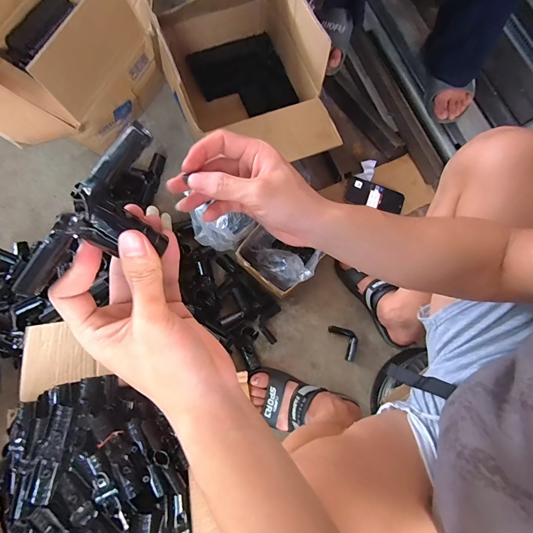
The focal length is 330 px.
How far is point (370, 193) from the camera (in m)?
0.817
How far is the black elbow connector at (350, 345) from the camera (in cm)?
73.7
